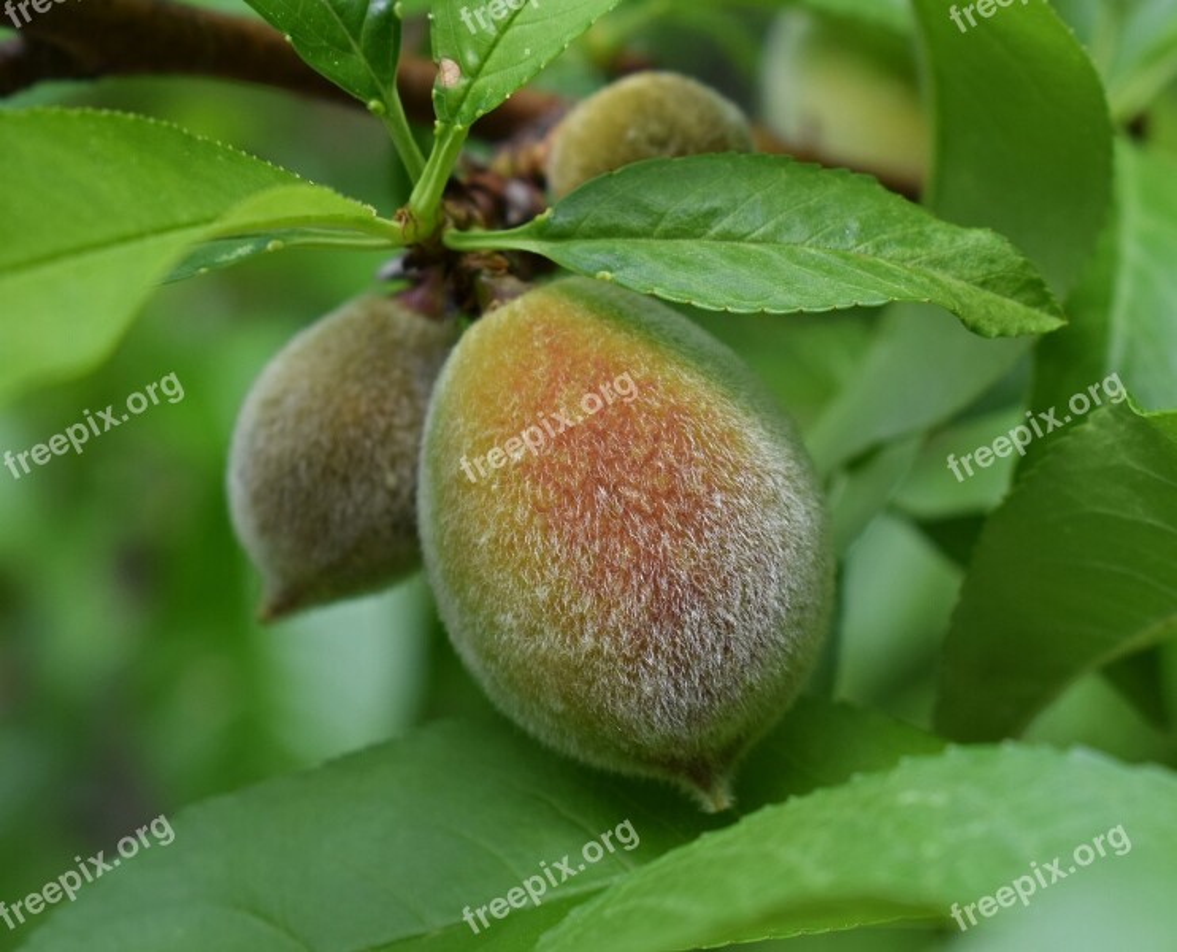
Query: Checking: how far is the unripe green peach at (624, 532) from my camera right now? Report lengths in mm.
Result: 141
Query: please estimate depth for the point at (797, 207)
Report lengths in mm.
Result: 146
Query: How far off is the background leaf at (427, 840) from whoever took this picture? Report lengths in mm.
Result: 161
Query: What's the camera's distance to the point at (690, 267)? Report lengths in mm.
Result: 143
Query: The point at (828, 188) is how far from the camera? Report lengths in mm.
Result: 147
